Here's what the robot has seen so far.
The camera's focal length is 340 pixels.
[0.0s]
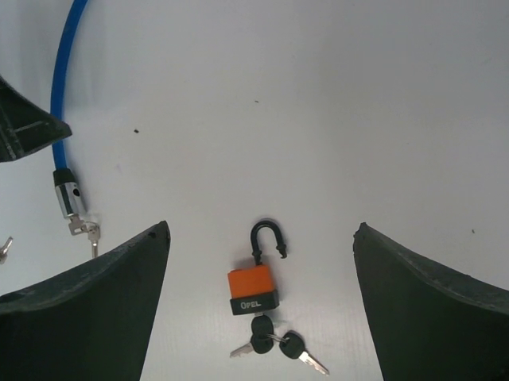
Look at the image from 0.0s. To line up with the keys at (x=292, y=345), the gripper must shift right.
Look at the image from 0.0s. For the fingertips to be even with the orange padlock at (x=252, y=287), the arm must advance 0.052 meters.
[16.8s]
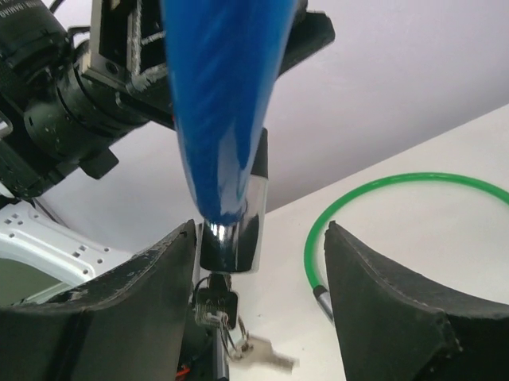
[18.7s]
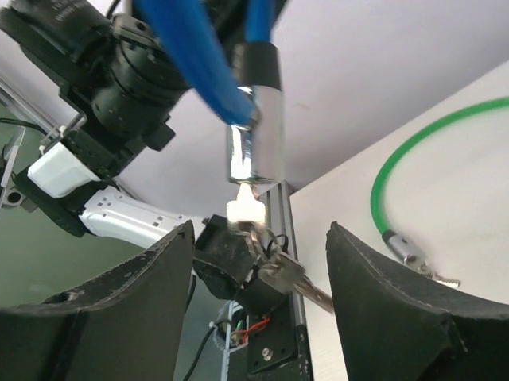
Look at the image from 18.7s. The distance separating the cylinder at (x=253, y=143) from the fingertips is 0.038 meters.
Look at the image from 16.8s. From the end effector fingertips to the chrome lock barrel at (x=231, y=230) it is 0.023 meters.
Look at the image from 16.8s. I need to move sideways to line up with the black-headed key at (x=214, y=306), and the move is 0.018 meters left.
